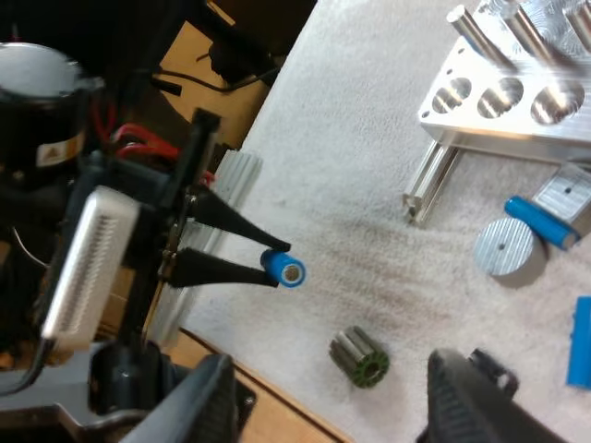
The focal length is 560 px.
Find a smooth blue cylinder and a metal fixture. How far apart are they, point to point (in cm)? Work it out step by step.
Smooth blue cylinder: pixel (557, 233), depth ≈ 42.8 cm
Metal fixture: pixel (364, 362), depth ≈ 48.6 cm
Difference across the image ≈ 17.8 cm
Depth difference = 48.6 - 42.8 = 5.8 cm
Straight-line distance = √(difference across the image² + depth difference²) = √(17.8² + 5.8²) = 18.7 cm
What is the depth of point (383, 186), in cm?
61.0
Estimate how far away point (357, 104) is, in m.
0.707
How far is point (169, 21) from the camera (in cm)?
130.4
